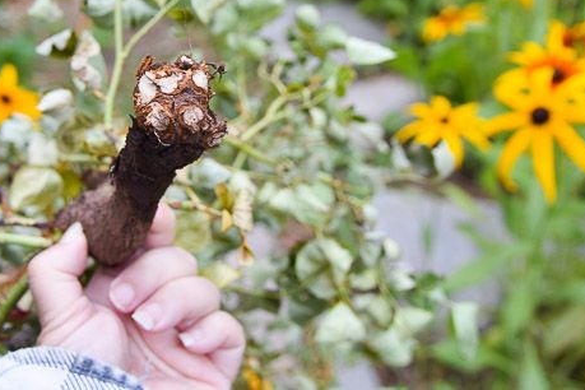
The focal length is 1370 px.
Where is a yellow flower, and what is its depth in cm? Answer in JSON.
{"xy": [543, 128], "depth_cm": 113.9}
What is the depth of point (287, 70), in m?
0.982
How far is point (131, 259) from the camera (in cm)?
79.2
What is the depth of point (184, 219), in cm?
83.9
